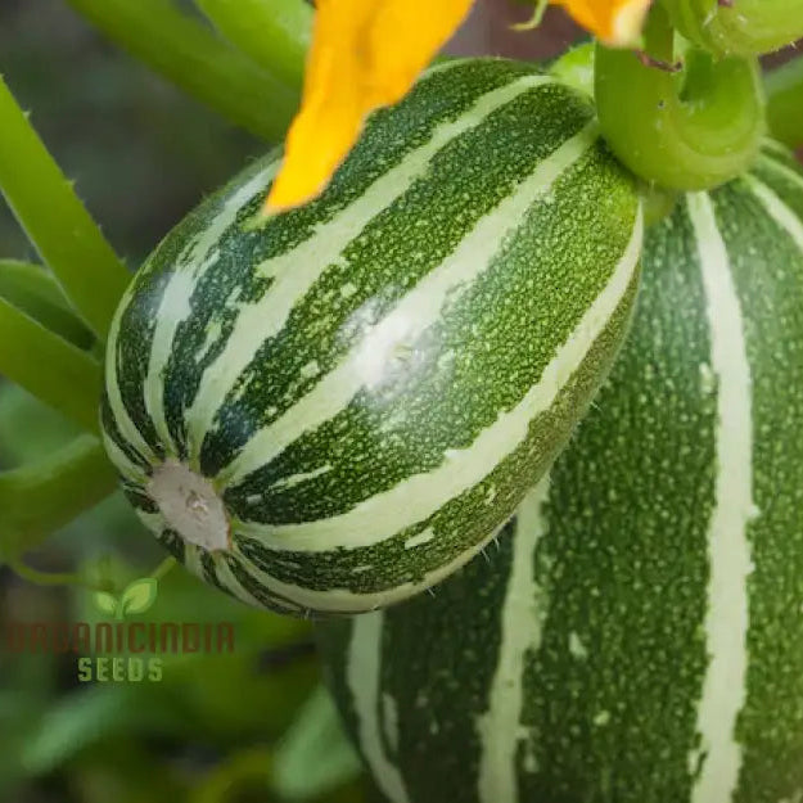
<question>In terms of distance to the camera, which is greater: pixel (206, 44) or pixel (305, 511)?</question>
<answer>pixel (206, 44)</answer>
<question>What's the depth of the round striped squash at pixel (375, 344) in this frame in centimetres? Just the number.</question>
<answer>37.8</answer>
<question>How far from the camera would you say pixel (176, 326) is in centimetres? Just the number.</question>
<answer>39.1</answer>
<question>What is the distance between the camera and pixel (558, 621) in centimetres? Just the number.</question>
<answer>46.8</answer>
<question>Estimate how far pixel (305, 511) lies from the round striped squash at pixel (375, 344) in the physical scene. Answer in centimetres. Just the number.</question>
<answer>3.5</answer>
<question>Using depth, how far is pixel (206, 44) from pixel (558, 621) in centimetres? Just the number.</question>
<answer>17.4</answer>
